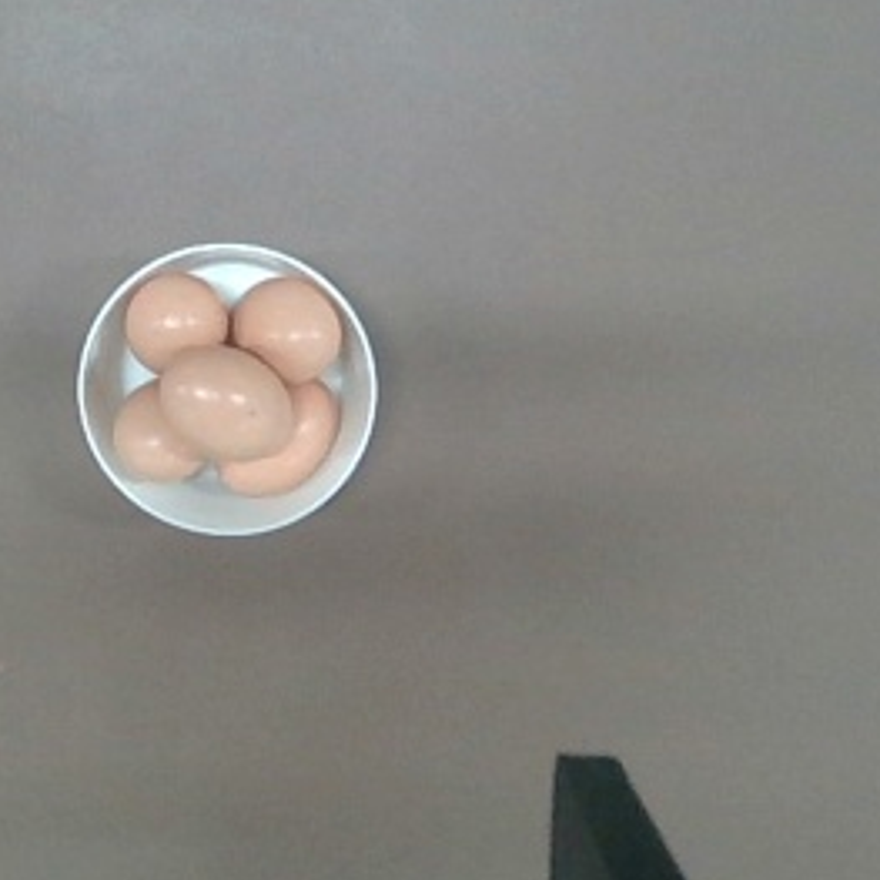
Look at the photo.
To push the bowl at <205, 510> off the nearer of the photo's left and right edges, which side of it do I poke, left or right?
right
If you stood in front of the camera looking at it, would the bowl at <205, 510> be on your right?
yes
